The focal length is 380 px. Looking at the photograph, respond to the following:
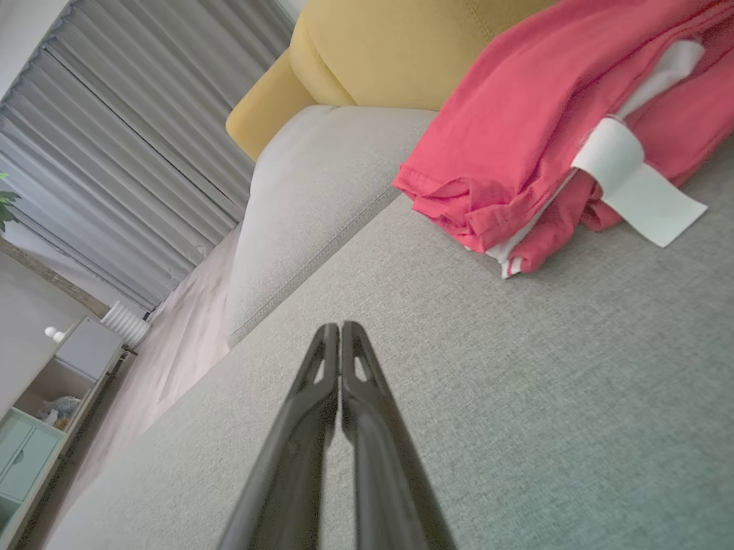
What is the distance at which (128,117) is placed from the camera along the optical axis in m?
3.145

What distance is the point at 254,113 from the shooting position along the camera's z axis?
262.7cm

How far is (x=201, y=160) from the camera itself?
3.419 meters

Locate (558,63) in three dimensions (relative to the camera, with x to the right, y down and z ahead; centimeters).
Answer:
(9.9, -10.9, 20.9)

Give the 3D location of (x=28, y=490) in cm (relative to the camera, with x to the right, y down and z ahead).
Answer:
(-167.8, 106.4, 161.2)

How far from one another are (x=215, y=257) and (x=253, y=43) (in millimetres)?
1821

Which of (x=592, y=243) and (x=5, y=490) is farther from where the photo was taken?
(x=5, y=490)

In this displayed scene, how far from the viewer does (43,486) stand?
1704mm

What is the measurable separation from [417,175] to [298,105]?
2.626 m

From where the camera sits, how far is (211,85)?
322.3 centimetres

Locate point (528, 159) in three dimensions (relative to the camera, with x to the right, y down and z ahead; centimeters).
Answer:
(8.0, -5.7, 19.9)

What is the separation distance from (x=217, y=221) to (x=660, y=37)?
3838 mm

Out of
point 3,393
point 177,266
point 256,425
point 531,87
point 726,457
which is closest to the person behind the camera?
point 726,457

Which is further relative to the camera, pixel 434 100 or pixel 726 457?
pixel 434 100

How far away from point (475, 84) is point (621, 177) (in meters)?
0.129

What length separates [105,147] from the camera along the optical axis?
3188mm

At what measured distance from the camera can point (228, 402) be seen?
333 mm

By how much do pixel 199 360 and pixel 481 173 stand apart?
1802mm

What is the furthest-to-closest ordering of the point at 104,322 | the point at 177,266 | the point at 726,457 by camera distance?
1. the point at 177,266
2. the point at 104,322
3. the point at 726,457

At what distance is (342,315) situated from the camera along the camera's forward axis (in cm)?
30.0

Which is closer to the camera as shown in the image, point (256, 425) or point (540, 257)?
point (540, 257)

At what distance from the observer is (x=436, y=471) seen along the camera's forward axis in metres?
0.164

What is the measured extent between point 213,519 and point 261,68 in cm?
368.1
